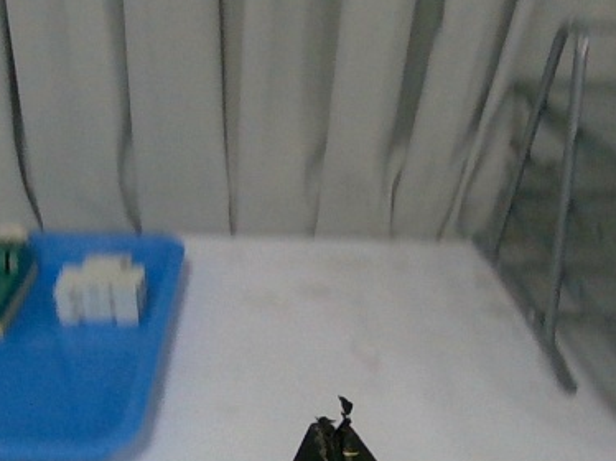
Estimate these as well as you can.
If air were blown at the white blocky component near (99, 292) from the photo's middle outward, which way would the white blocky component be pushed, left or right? left
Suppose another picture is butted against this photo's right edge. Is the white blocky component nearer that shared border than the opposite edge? no
